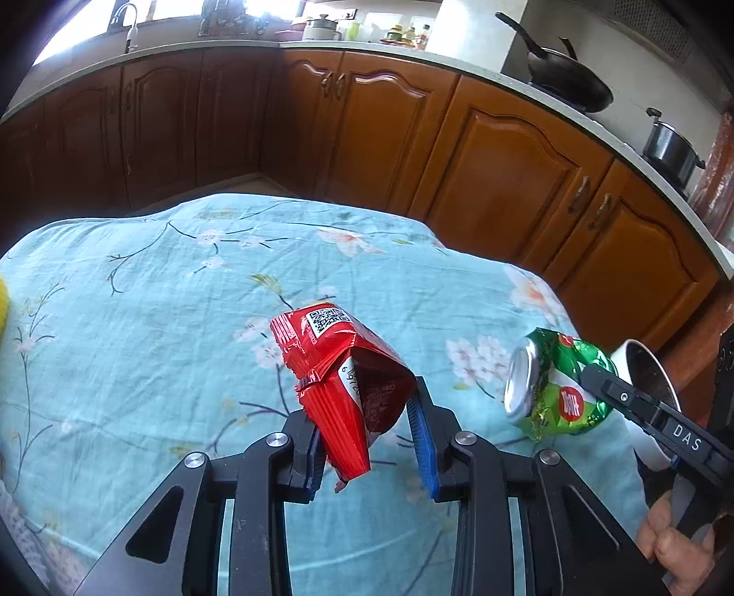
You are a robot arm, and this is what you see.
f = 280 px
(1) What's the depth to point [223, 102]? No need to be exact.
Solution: Around 0.81 metres.
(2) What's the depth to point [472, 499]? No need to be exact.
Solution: Around 0.05 metres.
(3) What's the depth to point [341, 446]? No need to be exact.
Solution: Around 0.08 metres.
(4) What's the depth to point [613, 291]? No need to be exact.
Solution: Around 0.52 metres.
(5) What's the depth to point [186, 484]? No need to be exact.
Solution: Around 0.05 metres.
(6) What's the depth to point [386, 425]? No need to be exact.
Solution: Around 0.10 metres.
